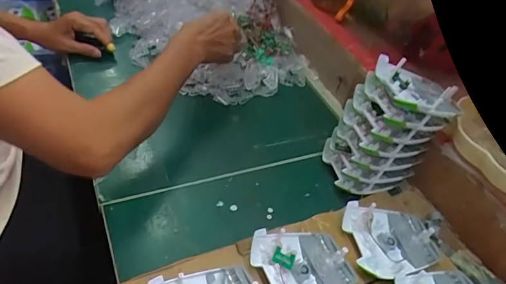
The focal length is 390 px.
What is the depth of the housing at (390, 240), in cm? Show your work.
Edges: (342, 228), (435, 229)
Actual span ≈ 11.5 cm
Apparent span = √((435 − 342)² + (229 − 228)²) = 93 px
Distance from the camera = focal length × actual span / apparent span = 390 × 11.5 / 93 = 48.2 cm
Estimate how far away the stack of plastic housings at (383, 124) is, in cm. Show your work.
Edges: (424, 78), (339, 188)
Actual span ≈ 18.8 cm
Apparent span = √((424 − 339)² + (188 − 78)²) = 139 px
Distance from the camera = focal length × actual span / apparent span = 390 × 18.8 / 139 = 52.7 cm
